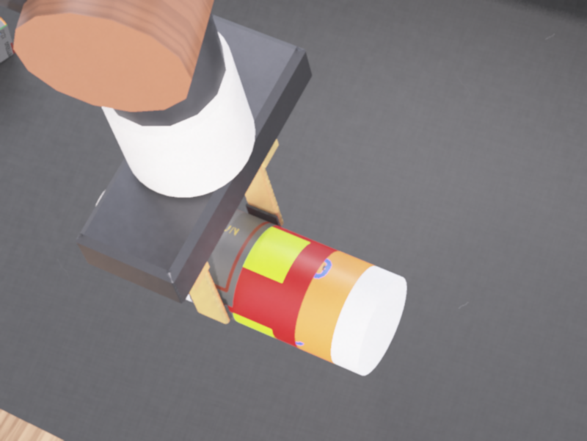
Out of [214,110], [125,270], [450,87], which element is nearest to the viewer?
[214,110]

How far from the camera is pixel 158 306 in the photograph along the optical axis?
1.31 m

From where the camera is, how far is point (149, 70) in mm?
789

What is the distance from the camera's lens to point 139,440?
126.8 cm

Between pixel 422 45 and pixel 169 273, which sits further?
pixel 422 45

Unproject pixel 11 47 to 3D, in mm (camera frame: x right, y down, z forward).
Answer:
(-190, -116, 1383)

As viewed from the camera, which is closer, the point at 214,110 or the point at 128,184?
the point at 214,110

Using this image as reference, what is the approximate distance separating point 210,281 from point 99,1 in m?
0.25

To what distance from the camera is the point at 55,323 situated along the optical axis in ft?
4.28

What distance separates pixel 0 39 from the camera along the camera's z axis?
4.483 feet

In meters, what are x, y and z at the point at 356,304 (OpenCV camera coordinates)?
(0.031, 0.041, 1.001)

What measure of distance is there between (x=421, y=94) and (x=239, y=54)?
0.44 m

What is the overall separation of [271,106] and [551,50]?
0.49 m

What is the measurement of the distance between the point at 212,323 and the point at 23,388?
12.5cm

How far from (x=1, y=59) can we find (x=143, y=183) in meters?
0.49

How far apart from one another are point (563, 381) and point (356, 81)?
249mm

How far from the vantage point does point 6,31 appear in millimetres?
1364

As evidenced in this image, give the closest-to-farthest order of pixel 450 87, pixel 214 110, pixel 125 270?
pixel 214 110 < pixel 125 270 < pixel 450 87

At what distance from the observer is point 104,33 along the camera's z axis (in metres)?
0.77

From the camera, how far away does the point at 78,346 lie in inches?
51.05

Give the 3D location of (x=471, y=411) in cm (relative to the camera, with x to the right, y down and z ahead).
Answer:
(11.0, 11.8, 127.0)

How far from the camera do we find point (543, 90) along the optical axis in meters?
1.37

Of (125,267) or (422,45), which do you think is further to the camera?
(422,45)
